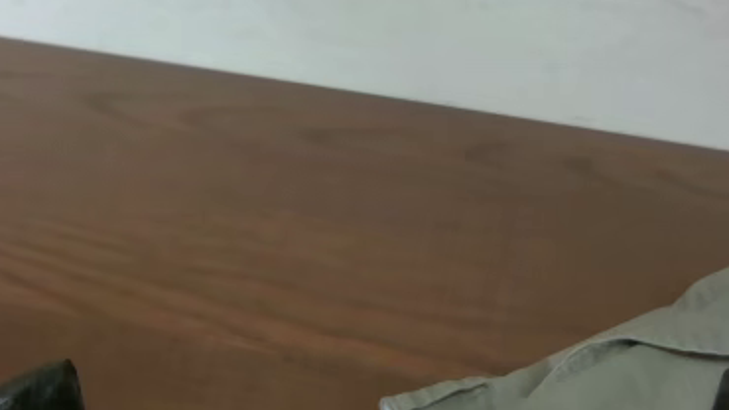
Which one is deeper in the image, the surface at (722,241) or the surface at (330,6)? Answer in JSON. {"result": "surface at (330,6)"}
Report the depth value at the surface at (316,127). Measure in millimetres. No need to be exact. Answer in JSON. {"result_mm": 539}
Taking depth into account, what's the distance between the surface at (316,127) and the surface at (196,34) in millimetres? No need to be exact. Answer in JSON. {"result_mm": 174}
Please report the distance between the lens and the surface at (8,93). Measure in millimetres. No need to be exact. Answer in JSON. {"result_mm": 543}
